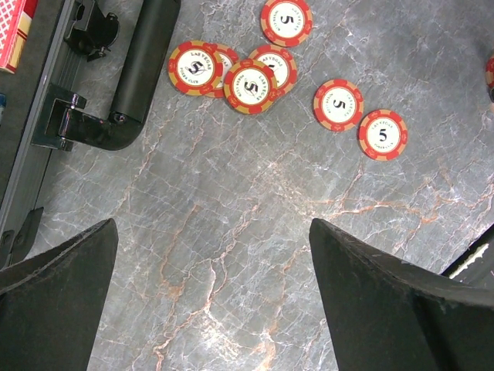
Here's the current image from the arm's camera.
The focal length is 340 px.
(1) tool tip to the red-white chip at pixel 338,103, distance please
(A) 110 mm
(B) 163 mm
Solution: (B)
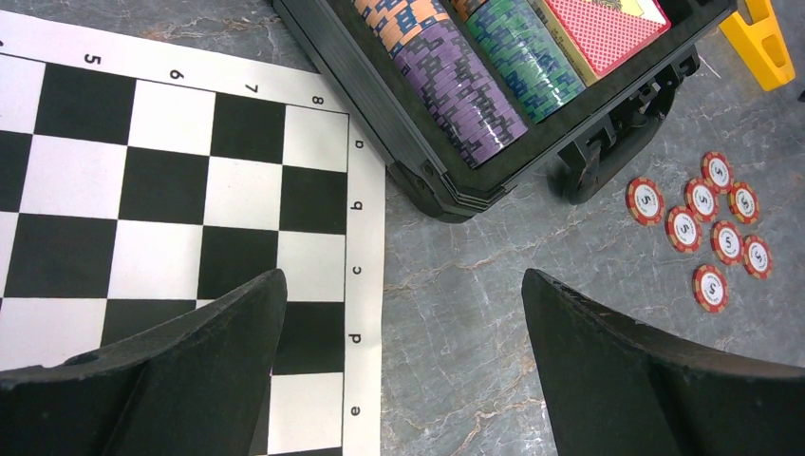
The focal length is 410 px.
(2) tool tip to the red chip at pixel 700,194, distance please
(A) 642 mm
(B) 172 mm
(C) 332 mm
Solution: (C)
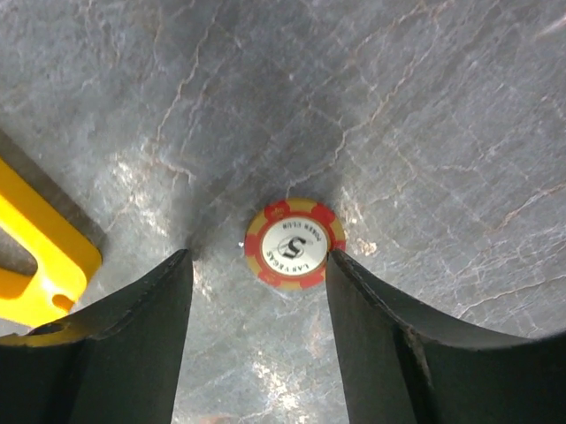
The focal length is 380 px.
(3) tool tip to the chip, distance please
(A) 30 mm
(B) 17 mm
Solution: (B)
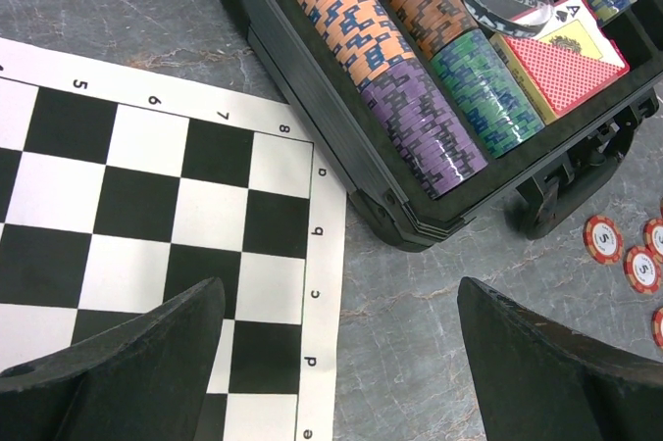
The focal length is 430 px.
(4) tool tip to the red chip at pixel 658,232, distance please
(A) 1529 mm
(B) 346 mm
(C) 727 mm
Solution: (B)
